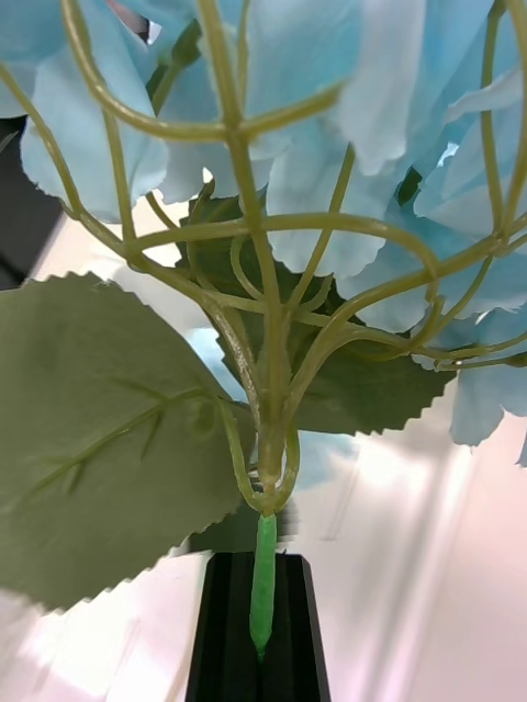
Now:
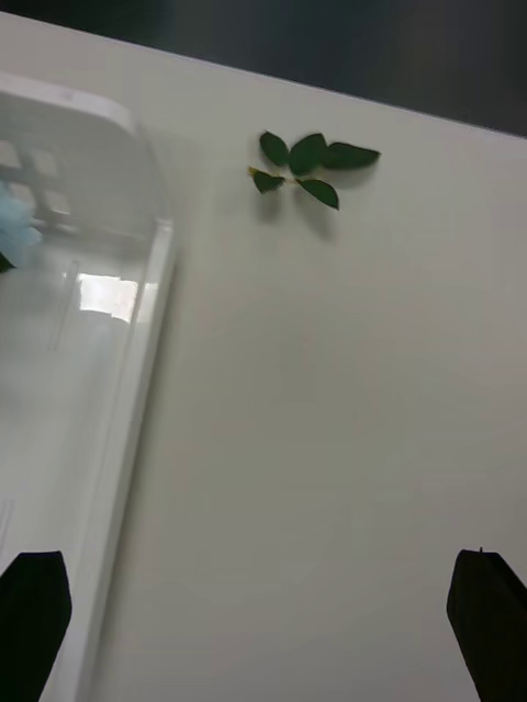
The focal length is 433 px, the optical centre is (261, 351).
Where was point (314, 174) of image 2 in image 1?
out of view
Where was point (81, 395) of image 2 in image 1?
[350, 595]
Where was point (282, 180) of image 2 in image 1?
out of view
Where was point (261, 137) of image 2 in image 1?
out of view
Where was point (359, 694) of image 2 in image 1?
out of view
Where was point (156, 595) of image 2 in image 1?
out of view
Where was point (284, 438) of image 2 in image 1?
out of view
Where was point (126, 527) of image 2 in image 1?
out of view
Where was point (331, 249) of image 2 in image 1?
out of view
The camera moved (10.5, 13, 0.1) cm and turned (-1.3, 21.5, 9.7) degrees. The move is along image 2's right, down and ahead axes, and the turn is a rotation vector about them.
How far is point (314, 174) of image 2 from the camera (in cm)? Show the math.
In image 1: out of view, so can't triangulate
Depth ≈ 41.7 cm
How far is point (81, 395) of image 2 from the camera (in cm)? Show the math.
In image 1: (350, 595)
Lens distortion: small
Without the rotation = (350, 595) rotated by (1.3, -21.5, -9.7) degrees = (224, 573)
Parallax in y = 573 - 395 = 178 px
Pixels from centre = 573 - 351 = 222 px
Depth = (focal length × move down - pixels from centre × move ahead) / parallax = (433 × 13 - 222 × 0.1) / 178 = (5629 - 22.2) / 178 = 5606.8 / 178 = 31.5 cm
